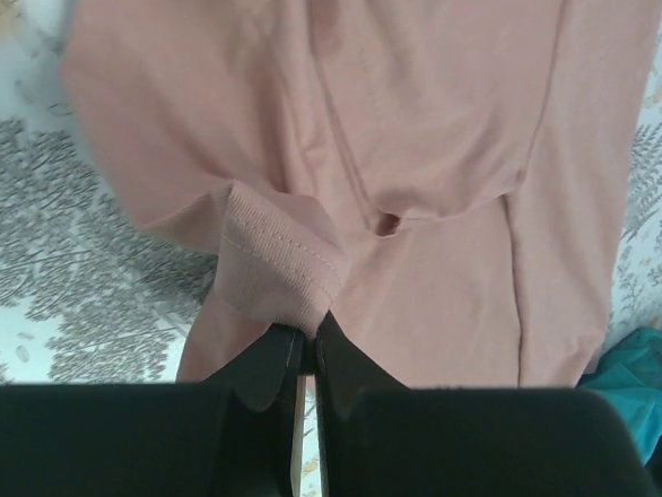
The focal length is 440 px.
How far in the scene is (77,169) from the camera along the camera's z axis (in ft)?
0.539

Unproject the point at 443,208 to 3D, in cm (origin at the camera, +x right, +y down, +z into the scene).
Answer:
(7.2, -2.6, 28.7)

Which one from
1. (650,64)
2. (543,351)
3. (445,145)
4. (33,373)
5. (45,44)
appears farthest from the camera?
(543,351)

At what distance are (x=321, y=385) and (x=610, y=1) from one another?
317 mm

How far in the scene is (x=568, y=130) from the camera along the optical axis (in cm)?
32.0

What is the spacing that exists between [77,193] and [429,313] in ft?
0.827

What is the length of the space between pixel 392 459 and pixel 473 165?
275 millimetres

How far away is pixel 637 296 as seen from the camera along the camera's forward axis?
0.570 meters

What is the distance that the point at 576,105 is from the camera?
31.1 centimetres

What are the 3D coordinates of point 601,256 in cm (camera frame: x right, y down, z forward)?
(27.0, 0.9, 45.2)

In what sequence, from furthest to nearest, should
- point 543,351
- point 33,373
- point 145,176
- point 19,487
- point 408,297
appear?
point 543,351 > point 408,297 > point 33,373 > point 145,176 > point 19,487

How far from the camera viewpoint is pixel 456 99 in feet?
0.819

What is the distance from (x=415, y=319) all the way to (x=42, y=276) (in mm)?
241

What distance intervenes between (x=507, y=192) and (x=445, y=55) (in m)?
0.122

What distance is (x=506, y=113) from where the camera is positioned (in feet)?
0.909

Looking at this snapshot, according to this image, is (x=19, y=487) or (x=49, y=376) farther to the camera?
(x=49, y=376)

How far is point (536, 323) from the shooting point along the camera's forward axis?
44.6cm

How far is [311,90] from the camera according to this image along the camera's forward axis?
20.1 centimetres

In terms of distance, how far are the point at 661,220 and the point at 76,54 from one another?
1.844 ft

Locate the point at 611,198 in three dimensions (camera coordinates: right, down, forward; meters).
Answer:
(0.251, -0.045, 0.404)

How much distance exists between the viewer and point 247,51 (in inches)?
7.00

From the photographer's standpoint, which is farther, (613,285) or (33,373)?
(613,285)

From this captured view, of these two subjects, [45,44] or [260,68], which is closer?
[45,44]
